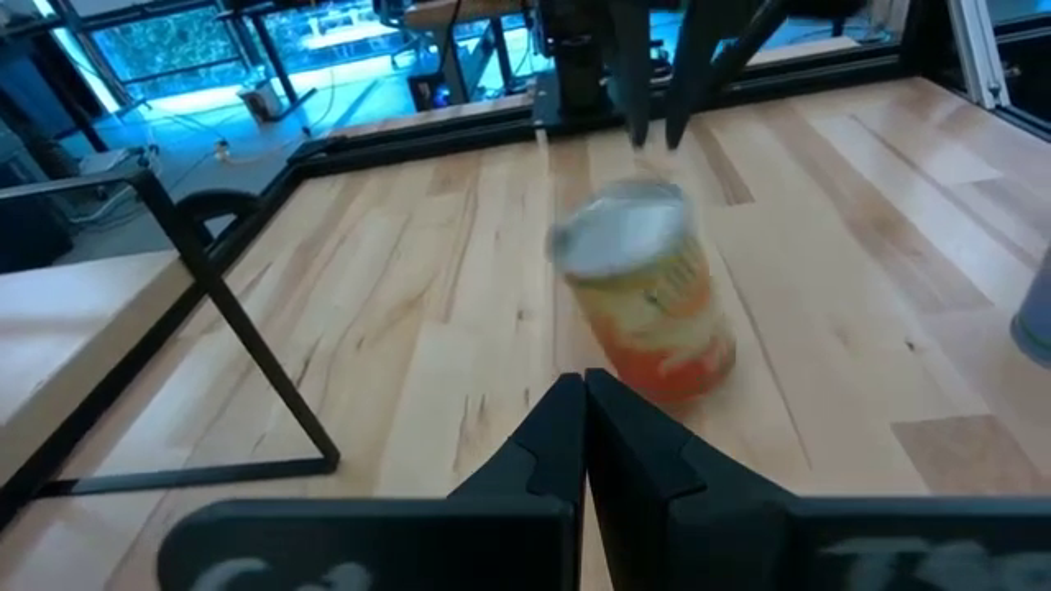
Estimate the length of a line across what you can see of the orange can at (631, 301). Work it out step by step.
Actual size ≈ 5.9 cm
Edges: (590, 322), (707, 264)
Size in the image = √((707 − 590)² + (322 − 264)²) = 131 px
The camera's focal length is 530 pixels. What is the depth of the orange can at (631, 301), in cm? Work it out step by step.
Depth = focal length × actual size / size in the image = 530 × 5.9 / 131 = 23.9 cm
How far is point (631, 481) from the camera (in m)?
0.072
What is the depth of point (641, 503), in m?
0.068
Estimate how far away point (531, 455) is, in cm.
6.9
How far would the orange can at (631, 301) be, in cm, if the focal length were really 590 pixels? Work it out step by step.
Depth = focal length × actual size / size in the image = 590 × 5.9 / 131 = 26.6 cm
